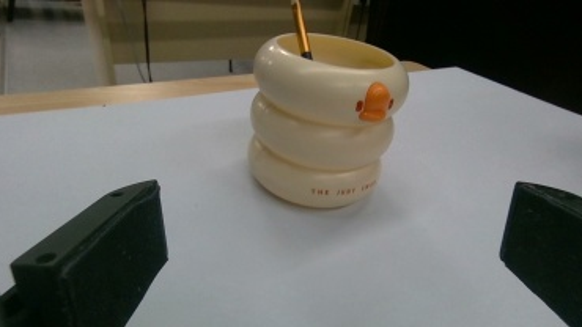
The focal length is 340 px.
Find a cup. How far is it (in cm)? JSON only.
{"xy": [327, 99], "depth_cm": 19.1}
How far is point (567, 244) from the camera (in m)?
0.074
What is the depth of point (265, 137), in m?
0.224
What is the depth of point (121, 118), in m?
0.314
